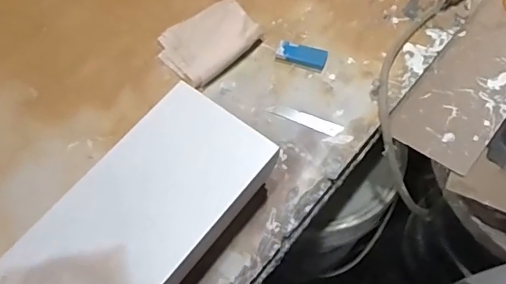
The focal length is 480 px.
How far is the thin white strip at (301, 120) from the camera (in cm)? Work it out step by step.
Edge pixels: (270, 107), (340, 132)
True span ≈ 9.9 cm
Apparent span = √((340 − 270)² + (132 − 107)²) = 74 px
Distance = focal length × true span ÷ apparent span = 480 × 9.9 ÷ 74 = 64.2 cm
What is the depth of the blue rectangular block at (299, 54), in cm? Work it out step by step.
Edge pixels: (278, 48), (326, 62)
True span ≈ 7.0 cm
Apparent span = √((326 − 278)² + (62 − 48)²) = 50 px
Distance = focal length × true span ÷ apparent span = 480 × 7.0 ÷ 50 = 67.2 cm
